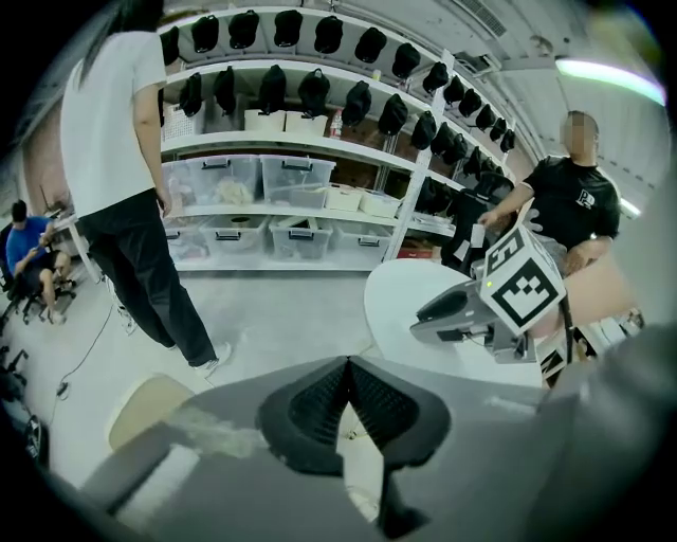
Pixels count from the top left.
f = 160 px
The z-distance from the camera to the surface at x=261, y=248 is 1.07 meters.
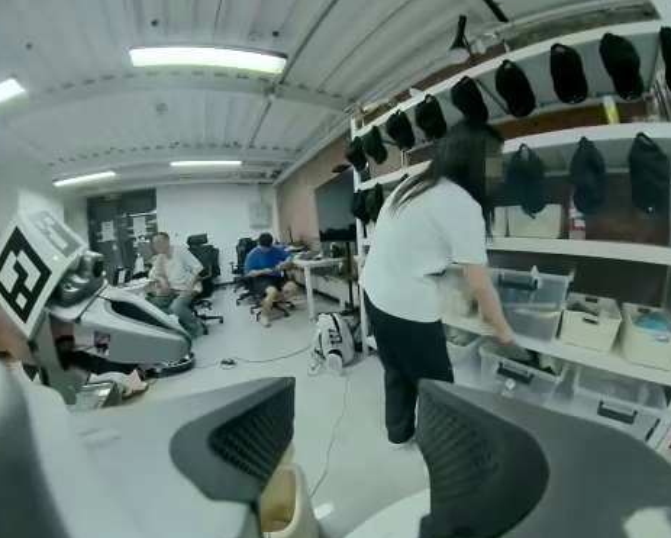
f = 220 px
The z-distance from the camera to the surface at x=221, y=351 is 2.08 meters.
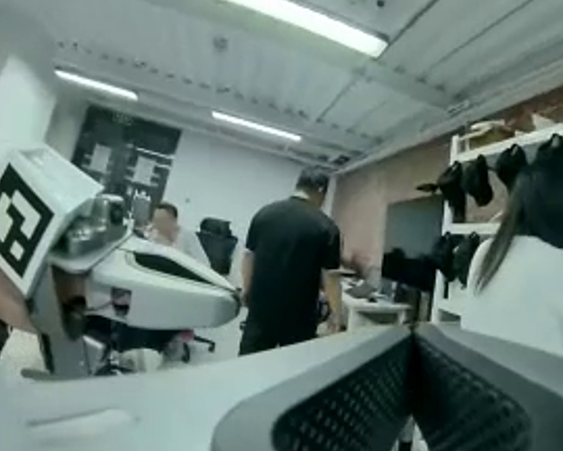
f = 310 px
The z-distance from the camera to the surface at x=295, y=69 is 3.14 meters.
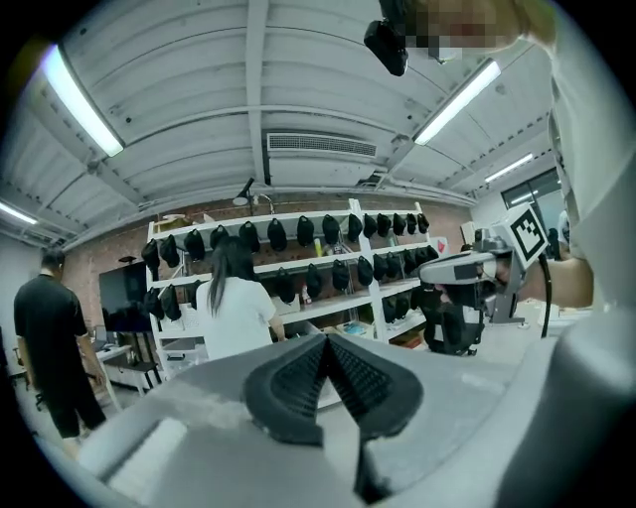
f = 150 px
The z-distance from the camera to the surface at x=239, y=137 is 1.24 meters.
